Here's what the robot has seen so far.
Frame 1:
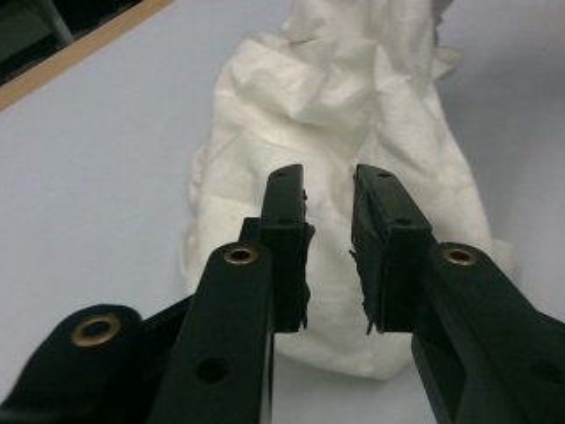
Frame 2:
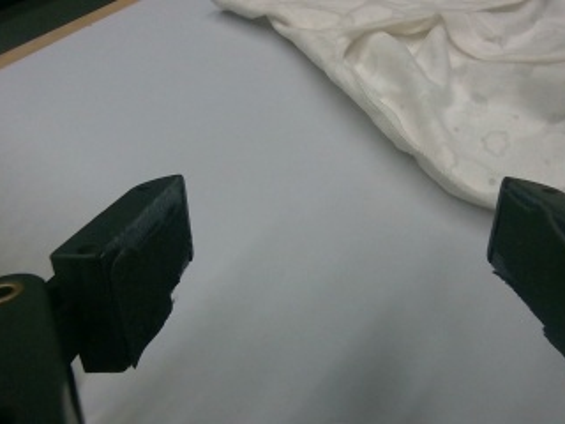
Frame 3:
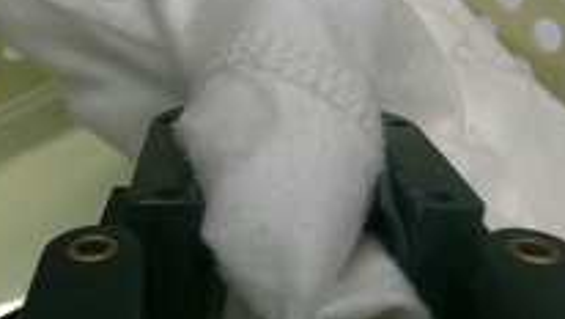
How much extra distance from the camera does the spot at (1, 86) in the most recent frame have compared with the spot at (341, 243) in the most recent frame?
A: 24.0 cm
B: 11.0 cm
B
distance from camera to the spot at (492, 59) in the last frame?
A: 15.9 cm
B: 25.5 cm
A
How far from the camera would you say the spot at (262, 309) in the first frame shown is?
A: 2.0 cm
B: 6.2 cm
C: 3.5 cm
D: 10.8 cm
B
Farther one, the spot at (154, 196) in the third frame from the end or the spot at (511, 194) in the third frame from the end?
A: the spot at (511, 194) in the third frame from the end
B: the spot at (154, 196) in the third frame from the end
B
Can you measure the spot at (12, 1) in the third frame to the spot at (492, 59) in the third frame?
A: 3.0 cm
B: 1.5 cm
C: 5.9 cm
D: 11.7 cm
D
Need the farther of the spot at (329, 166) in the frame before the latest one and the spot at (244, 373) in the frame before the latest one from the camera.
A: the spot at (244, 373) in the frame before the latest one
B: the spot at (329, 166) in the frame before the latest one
B
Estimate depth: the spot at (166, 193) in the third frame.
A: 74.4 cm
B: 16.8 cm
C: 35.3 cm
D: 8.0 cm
D
